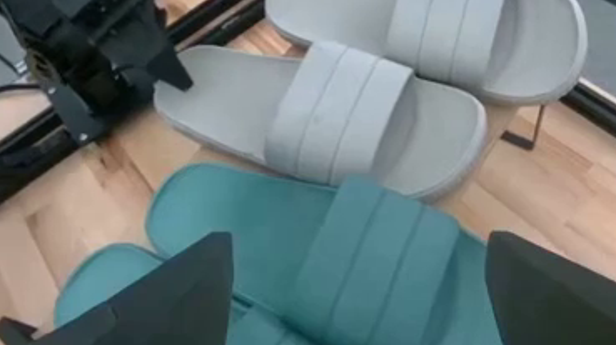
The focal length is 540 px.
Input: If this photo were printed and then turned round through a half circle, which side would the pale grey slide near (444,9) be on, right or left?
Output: left
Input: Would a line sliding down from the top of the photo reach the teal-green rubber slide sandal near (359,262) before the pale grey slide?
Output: no
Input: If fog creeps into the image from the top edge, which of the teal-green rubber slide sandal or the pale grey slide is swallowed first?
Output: the pale grey slide
